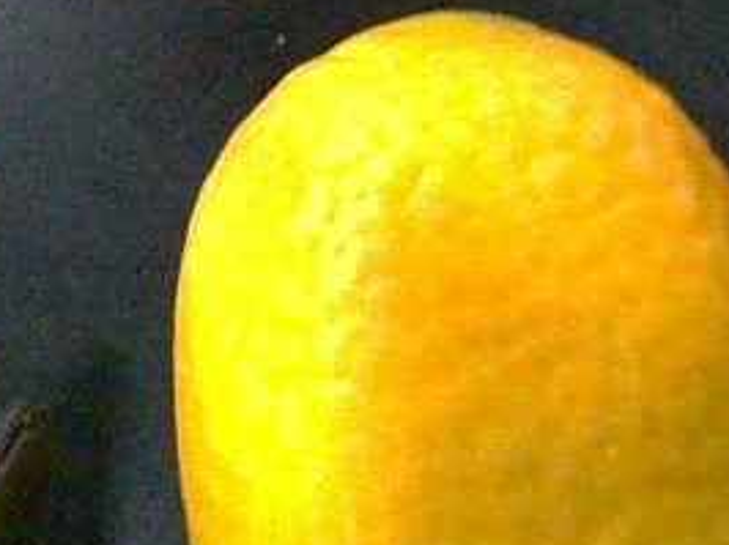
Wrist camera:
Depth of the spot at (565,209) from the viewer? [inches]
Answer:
3.3 inches.
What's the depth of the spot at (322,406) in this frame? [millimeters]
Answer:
79 millimeters.
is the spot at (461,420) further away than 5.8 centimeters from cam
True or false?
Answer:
True.
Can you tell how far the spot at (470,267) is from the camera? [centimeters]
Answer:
8.0 centimeters.
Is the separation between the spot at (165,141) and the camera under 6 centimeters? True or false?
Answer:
False.
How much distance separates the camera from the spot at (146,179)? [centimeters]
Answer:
12.9 centimeters.
